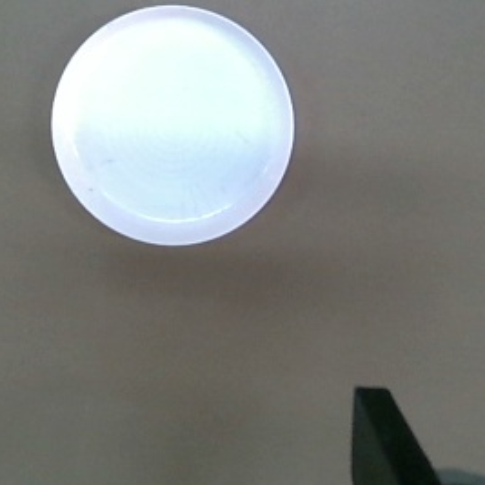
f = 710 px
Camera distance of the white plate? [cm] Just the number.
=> 54.2
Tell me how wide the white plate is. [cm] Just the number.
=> 18.4
